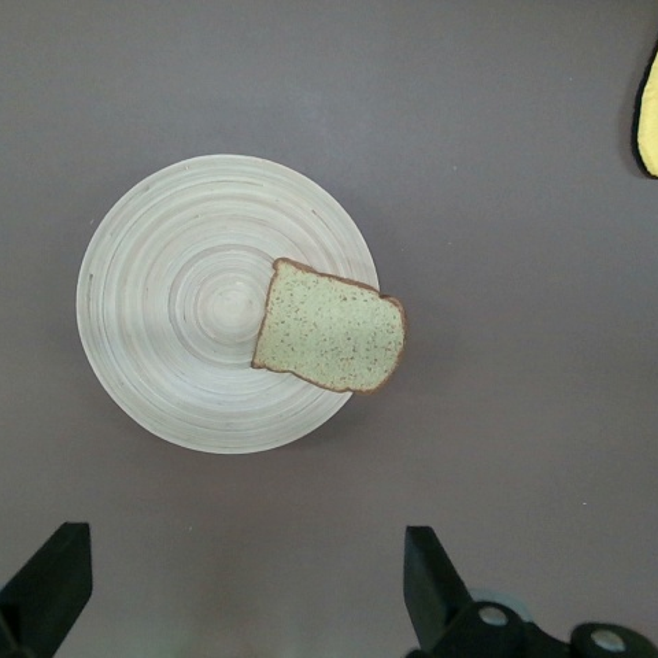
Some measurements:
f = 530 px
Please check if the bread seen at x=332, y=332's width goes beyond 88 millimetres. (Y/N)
Y
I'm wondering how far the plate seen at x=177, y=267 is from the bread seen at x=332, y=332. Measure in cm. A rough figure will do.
Approximately 17 centimetres.
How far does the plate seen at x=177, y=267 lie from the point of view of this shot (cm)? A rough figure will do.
About 54 centimetres from the camera.
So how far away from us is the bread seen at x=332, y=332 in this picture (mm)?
519 millimetres, roughly.
